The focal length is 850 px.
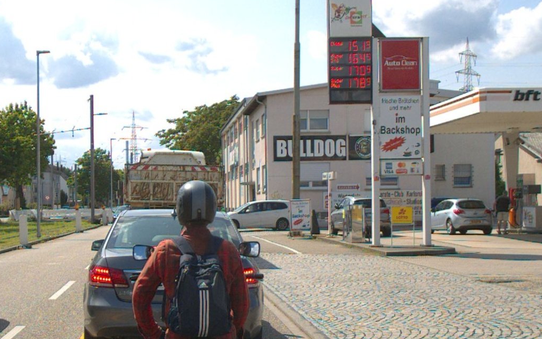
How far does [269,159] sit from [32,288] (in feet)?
115

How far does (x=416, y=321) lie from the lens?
10.9 metres

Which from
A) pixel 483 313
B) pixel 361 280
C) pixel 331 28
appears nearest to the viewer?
pixel 483 313

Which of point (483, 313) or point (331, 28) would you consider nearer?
point (483, 313)

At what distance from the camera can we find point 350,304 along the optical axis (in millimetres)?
12775

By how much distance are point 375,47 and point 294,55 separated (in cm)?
1140

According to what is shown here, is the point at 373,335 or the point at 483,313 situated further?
the point at 483,313

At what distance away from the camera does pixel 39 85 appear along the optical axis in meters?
41.0

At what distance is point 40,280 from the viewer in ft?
55.3

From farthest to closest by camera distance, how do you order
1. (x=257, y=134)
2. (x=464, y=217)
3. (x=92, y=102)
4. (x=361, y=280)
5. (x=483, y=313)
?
(x=92, y=102), (x=257, y=134), (x=464, y=217), (x=361, y=280), (x=483, y=313)

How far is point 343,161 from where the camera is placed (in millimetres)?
50486

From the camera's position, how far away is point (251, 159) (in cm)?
5971

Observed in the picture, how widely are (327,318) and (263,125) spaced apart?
4198 centimetres

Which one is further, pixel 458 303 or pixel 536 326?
pixel 458 303

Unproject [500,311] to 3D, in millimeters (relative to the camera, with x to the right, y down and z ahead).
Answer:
(3015, 1788, 11501)

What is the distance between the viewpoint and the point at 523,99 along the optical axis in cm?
2963

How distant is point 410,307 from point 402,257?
34.3 feet

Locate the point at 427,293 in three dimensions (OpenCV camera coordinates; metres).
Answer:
(2.50, 1.91, 13.96)

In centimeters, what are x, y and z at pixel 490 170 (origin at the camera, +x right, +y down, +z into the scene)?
(1540, 7, 6186)

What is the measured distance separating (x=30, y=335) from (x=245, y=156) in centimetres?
5388

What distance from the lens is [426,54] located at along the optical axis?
1036 inches

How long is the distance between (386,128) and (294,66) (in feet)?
38.5

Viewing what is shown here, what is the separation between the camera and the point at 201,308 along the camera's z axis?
4.47 metres
